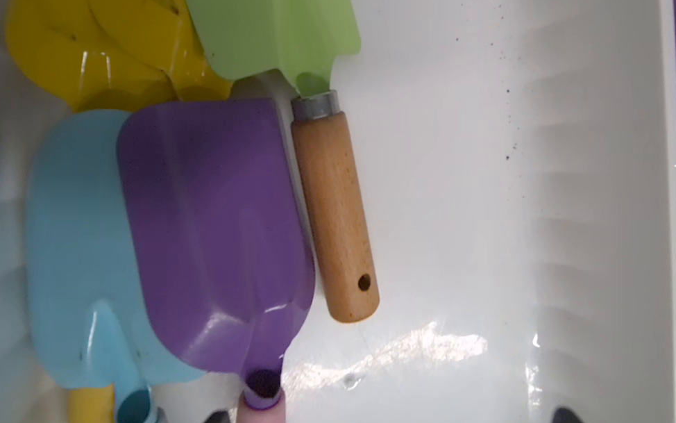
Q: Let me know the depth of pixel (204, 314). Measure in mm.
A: 160 mm
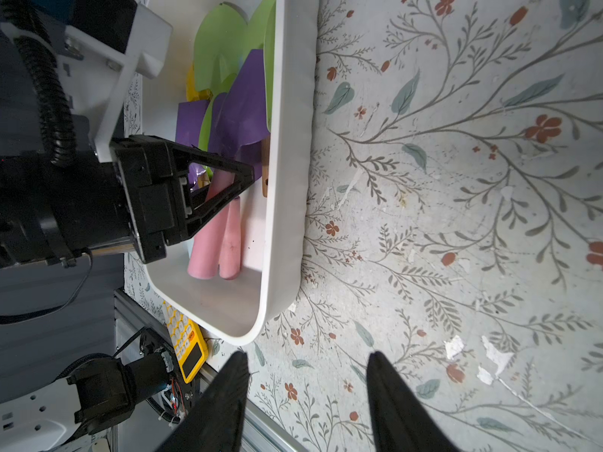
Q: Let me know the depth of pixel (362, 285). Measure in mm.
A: 230 mm
